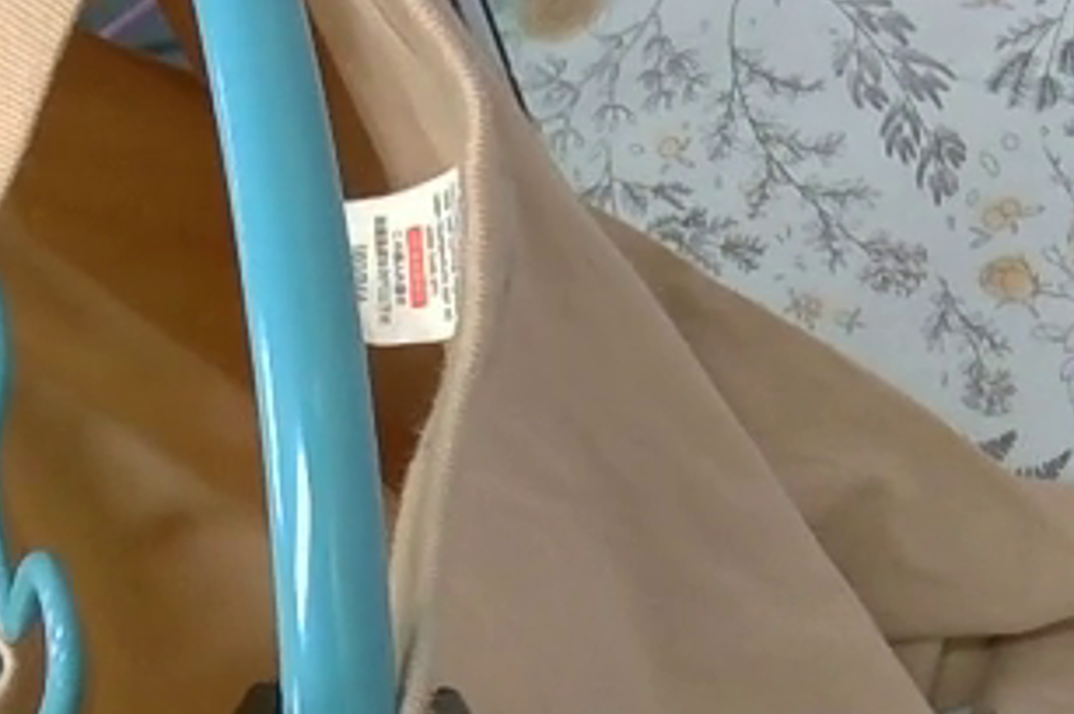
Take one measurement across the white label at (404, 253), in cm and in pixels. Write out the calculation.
Actual size ≈ 2.2 cm
Edge pixels: (404, 190), (404, 344)
Apparent size = 344 - 190 = 154 px
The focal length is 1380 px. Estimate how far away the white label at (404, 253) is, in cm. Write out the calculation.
Distance from the camera = focal length * actual size / apparent size = 1380 * 2.2 / 154 = 19.7 cm
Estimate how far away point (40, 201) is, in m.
0.212
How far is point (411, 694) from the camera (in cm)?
12.6
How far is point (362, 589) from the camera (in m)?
0.124
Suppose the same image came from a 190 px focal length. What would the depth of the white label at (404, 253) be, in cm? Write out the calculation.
Distance from the camera = focal length * actual size / apparent size = 190 * 2.2 / 154 = 2.7 cm
